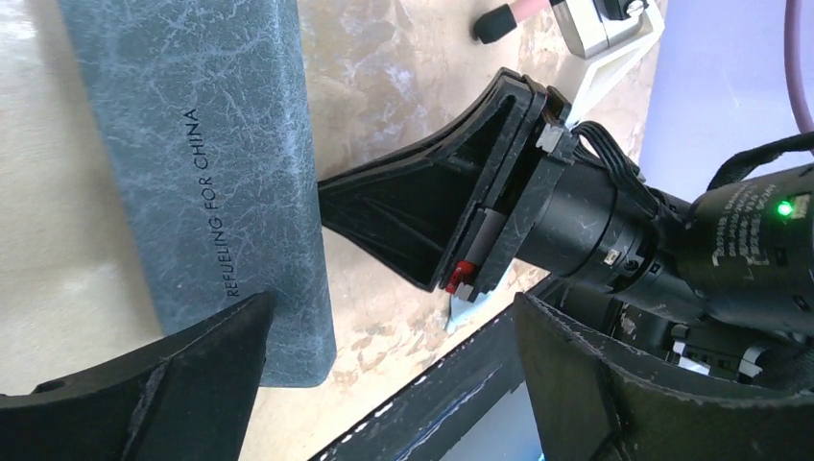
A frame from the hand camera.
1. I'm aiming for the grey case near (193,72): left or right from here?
left
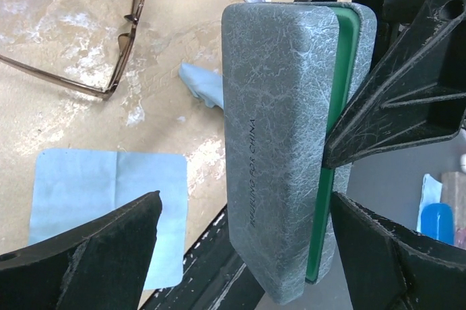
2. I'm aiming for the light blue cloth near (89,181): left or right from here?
left
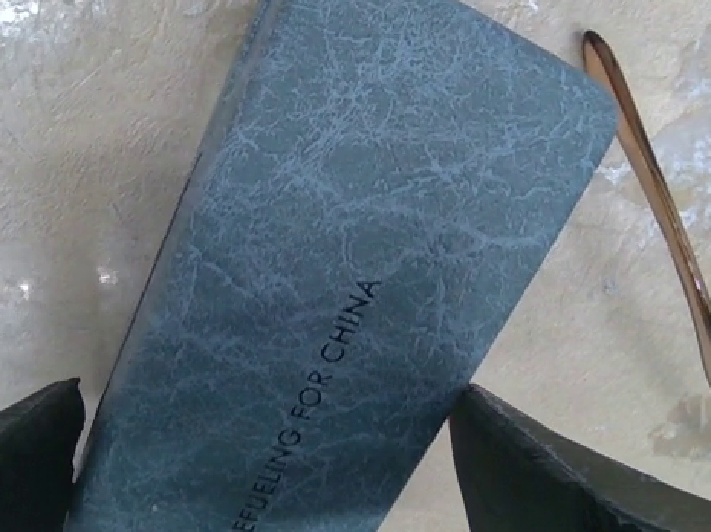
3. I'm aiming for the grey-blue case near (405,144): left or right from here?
right
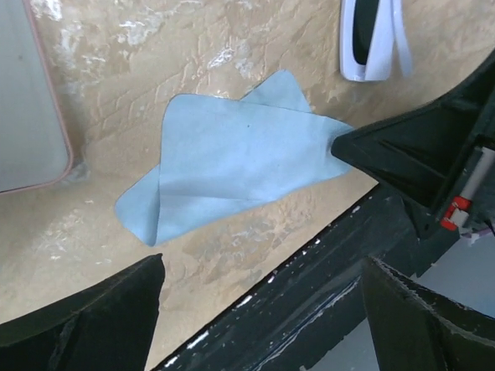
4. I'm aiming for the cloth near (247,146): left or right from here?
left
